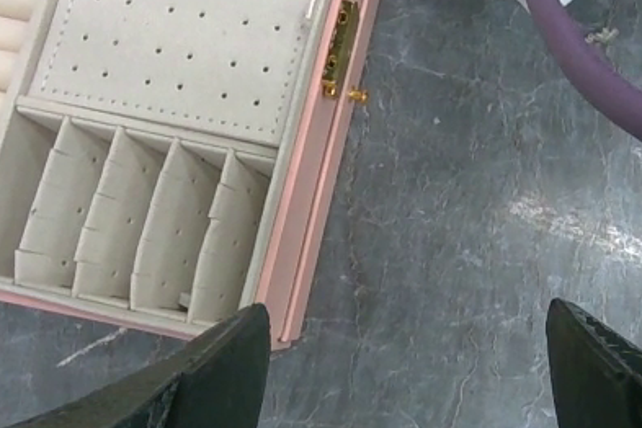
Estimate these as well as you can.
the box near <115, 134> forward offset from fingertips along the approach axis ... 9.0 centimeters
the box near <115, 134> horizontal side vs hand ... left
